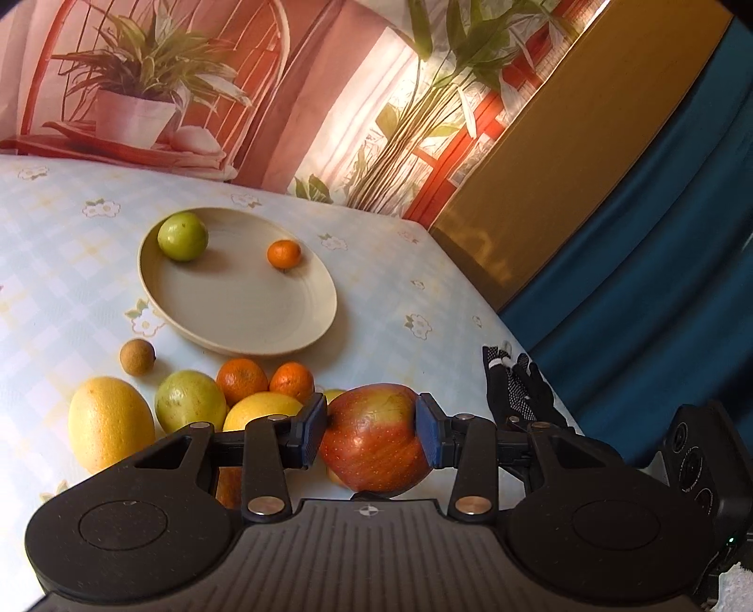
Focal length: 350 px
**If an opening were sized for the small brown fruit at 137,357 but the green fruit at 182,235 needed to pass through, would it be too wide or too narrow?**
too narrow

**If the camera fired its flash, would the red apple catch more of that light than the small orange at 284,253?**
yes

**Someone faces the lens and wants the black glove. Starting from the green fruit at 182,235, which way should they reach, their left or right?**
left

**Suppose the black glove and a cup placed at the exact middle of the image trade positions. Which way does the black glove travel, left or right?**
left

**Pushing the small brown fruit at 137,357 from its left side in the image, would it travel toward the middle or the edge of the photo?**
the middle

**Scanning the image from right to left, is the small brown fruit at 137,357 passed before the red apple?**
no

